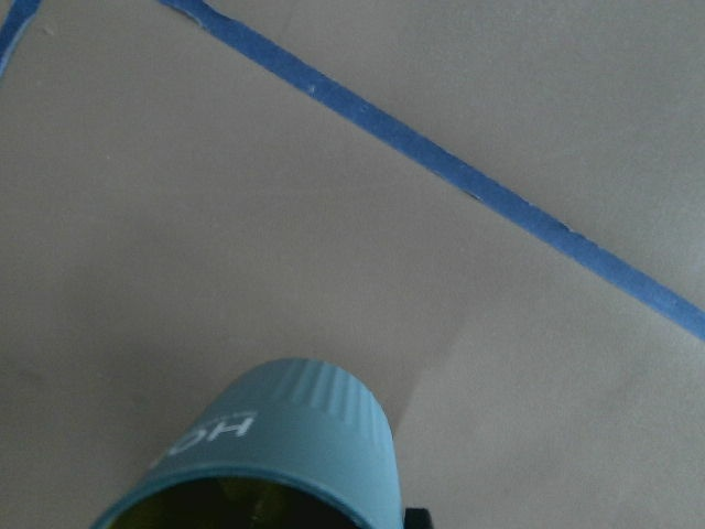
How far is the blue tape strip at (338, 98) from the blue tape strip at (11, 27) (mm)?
About 133 millimetres
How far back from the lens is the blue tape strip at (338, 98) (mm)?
About 201 millimetres
